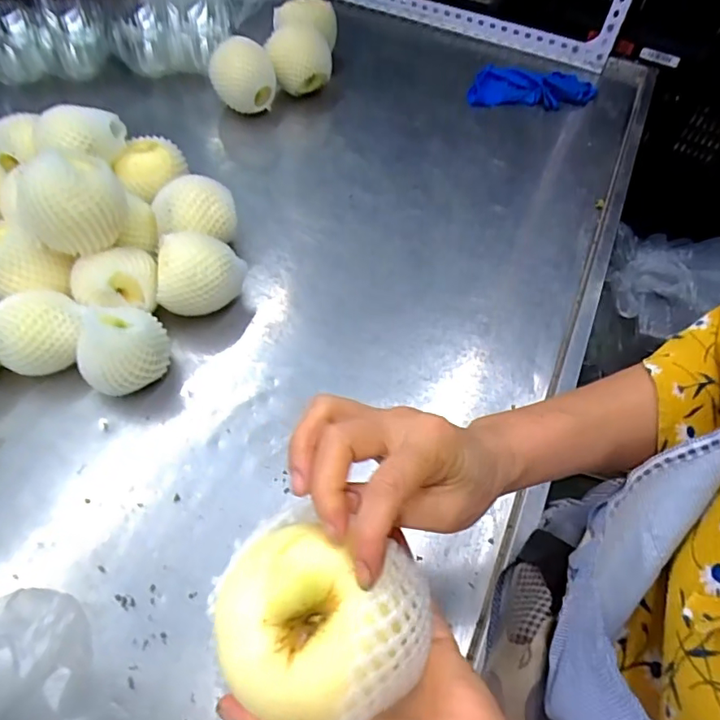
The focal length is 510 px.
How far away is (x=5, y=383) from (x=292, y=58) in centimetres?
68.3

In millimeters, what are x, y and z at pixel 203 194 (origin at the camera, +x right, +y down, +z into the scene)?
(-186, -196, 610)

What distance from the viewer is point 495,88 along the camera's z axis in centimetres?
92.6

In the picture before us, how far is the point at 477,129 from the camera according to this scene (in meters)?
0.877

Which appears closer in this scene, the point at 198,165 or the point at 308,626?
the point at 308,626

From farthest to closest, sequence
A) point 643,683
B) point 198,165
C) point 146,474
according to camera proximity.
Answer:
1. point 198,165
2. point 146,474
3. point 643,683

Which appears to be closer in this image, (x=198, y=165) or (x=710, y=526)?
(x=710, y=526)

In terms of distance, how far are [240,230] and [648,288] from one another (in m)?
0.820

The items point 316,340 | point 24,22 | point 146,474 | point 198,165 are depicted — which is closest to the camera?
point 146,474

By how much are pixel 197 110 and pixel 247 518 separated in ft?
2.459

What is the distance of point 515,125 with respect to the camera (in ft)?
2.894

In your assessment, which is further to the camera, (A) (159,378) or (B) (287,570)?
(A) (159,378)

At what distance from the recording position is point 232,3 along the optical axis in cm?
107.1

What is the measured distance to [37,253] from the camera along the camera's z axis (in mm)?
537

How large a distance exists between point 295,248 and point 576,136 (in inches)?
21.19

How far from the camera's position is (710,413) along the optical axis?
1.046 feet

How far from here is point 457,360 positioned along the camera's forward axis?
593 mm

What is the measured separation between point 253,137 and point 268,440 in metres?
0.566

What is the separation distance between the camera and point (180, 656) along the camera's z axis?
40.8cm

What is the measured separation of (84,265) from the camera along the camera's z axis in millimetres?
542

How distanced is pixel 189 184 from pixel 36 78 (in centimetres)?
46.6

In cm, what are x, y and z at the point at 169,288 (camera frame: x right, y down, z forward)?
(-20.4, -7.7, 55.0)

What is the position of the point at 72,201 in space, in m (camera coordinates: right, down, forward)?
(-0.279, -0.155, 0.500)
